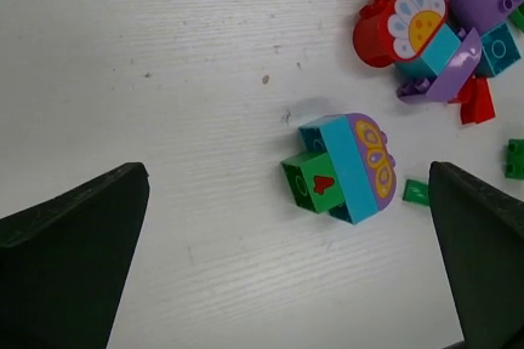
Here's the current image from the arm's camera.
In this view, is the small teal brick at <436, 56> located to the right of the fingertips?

yes

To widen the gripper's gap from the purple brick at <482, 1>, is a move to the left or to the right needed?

left

